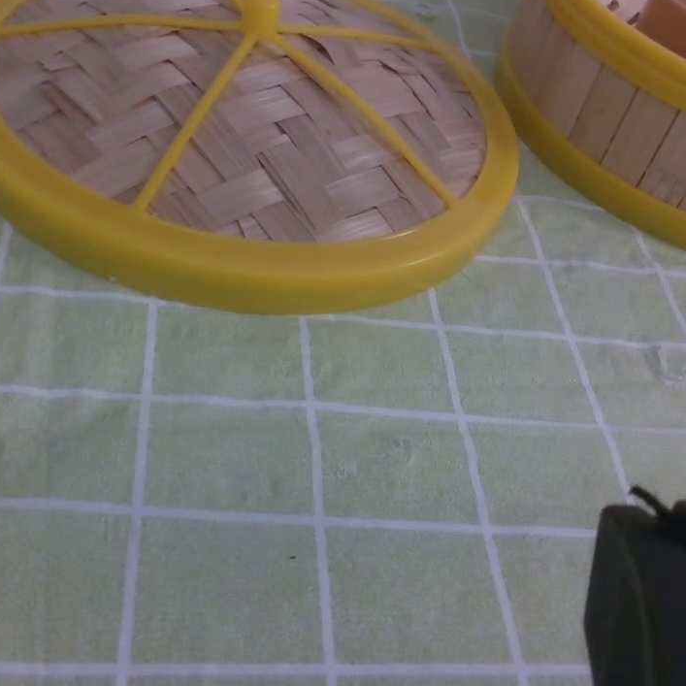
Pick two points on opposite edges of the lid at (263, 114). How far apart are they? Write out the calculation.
True size: about 18.6 cm
Edges: (1, 114), (480, 114)
Size in pixels = 480 - 1 = 479 px
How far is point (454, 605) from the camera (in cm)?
22.2
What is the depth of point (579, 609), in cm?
23.0
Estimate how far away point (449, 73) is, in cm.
37.7
